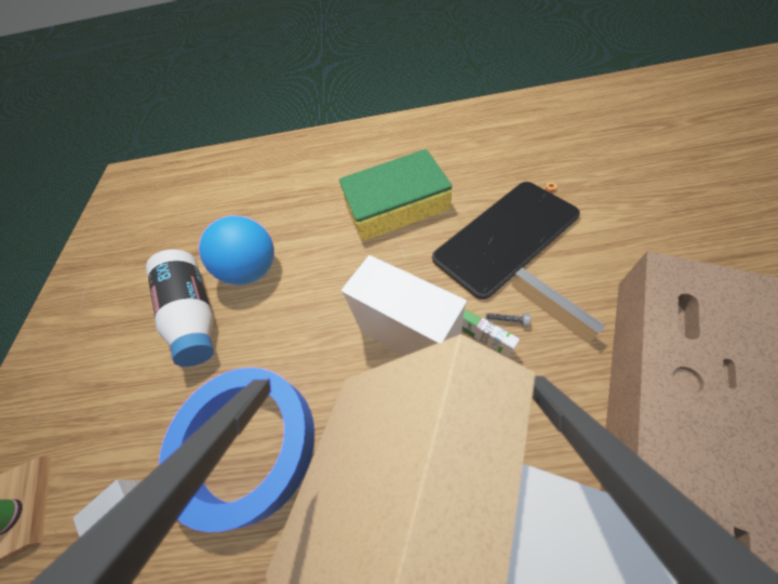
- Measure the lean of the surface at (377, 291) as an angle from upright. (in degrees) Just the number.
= 90
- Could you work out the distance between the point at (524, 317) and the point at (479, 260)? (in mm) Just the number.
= 68
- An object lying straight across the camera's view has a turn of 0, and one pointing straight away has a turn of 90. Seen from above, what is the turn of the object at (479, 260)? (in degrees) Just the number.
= 40
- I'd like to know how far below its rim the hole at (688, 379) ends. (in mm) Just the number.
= 4
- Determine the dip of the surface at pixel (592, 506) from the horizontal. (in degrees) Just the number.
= 0
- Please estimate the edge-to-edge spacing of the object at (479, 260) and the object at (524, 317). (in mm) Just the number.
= 15
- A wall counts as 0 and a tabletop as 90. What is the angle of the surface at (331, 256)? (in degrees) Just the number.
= 90
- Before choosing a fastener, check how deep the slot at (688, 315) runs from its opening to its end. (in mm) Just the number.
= 15
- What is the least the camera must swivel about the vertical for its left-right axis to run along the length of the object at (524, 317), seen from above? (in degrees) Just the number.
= 11
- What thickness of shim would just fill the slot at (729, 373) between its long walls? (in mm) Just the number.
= 6
